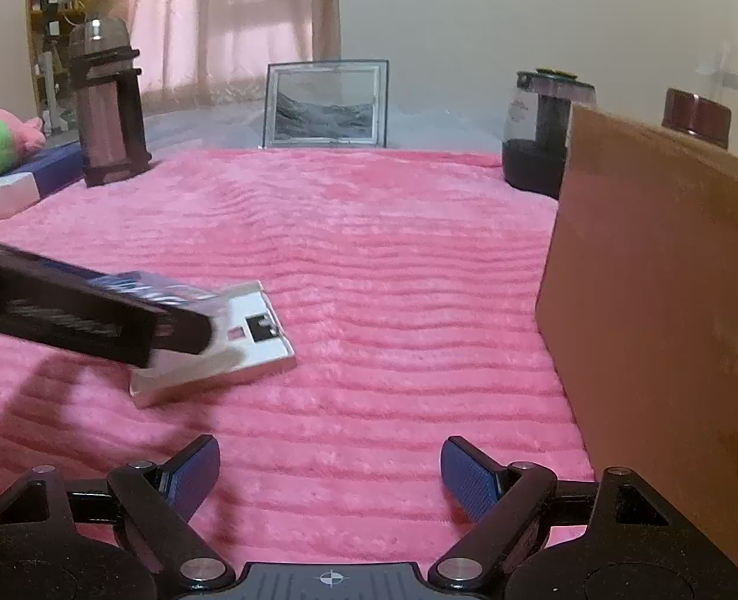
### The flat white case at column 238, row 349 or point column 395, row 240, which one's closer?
the flat white case at column 238, row 349

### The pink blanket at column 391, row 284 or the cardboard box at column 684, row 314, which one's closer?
the cardboard box

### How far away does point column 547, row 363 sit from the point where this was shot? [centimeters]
21.9 cm

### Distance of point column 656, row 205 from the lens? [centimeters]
12.4 cm

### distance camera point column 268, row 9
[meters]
1.699 m

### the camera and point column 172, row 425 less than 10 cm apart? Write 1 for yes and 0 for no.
0

